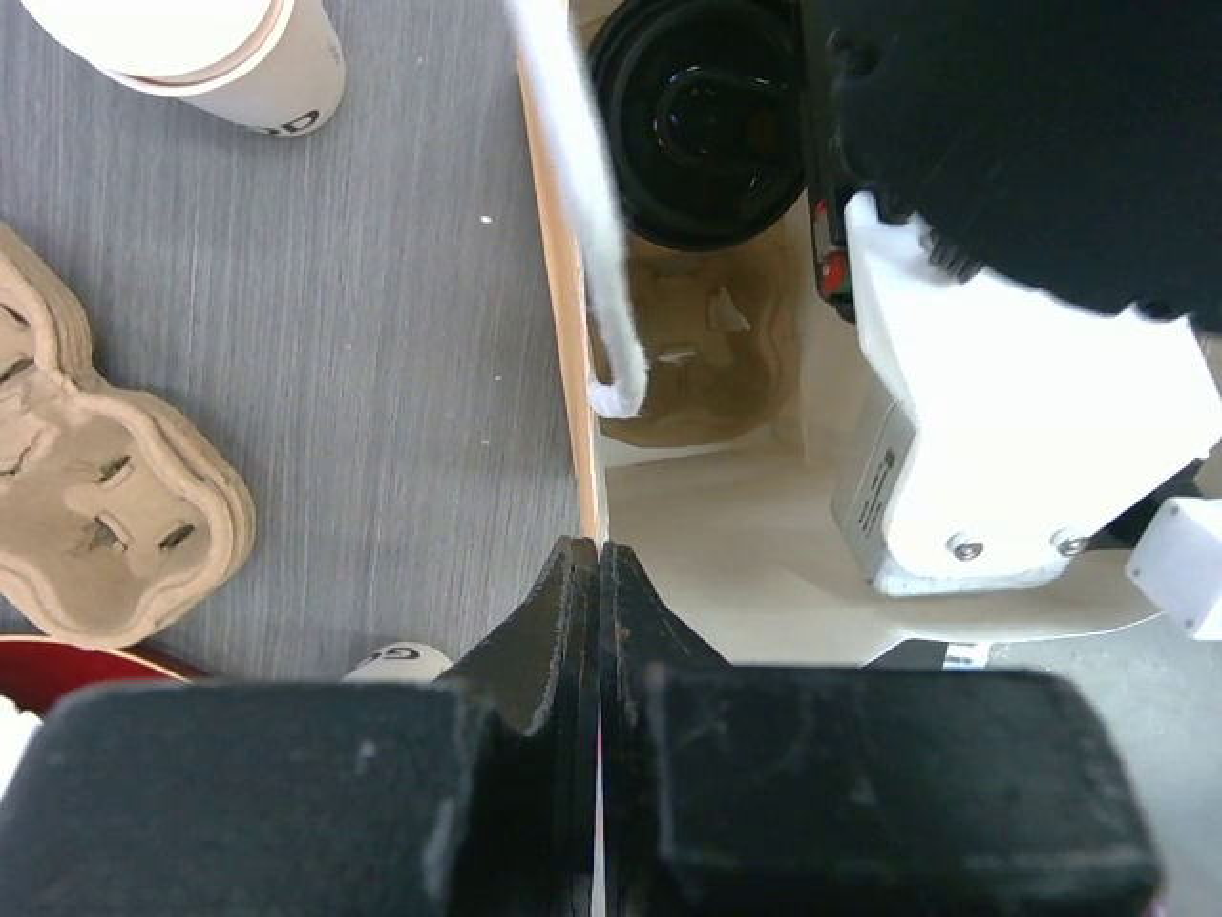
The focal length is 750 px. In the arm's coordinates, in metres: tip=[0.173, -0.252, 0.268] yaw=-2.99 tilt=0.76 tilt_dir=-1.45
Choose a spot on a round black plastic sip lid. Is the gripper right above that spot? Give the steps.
Round black plastic sip lid: pixel (694, 75)
Where the gripper would land: (583, 440)
Gap right in the image ~ 0.034 m
Gap up in the image ~ 0.131 m
Image right, in the arm's axes = (cos(yaw), sin(yaw)) = (cos(-2.99), sin(-2.99)) = (-0.989, -0.151)
Image up, in the arm's axes = (-sin(yaw), cos(yaw)) = (0.151, -0.989)
Move = gap right * image right + gap up * image up = 0.034 * (-0.989, -0.151) + 0.131 * (0.151, -0.989) = (-0.014, -0.135) m
Goal = tip + move = (0.173, -0.252) + (-0.014, -0.135) = (0.159, -0.387) m
Distance to move = sqrt((-0.014)**2 + (-0.135)**2) = 0.136 m
Lined up (within 0.02 m)? 0.136 >= 0.02, so no
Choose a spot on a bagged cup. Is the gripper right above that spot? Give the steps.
Bagged cup: pixel (252, 62)
Where the gripper would land: (583, 440)
Gap right in the image ~ -0.119 m
Gap up in the image ~ 0.145 m
Image right, in the arm's axes = (cos(yaw), sin(yaw)) = (cos(-2.99), sin(-2.99)) = (-0.989, -0.151)
Image up, in the arm's axes = (-sin(yaw), cos(yaw)) = (0.151, -0.989)
Move = gap right * image right + gap up * image up = -0.119 * (-0.989, -0.151) + 0.145 * (0.151, -0.989) = (0.140, -0.125) m
Goal = tip + move = (0.173, -0.252) + (0.140, -0.125) = (0.313, -0.377) m
Distance to move = sqrt(0.140**2 + (-0.125)**2) = 0.188 m
Lined up (within 0.02 m)? 0.188 >= 0.02, so no
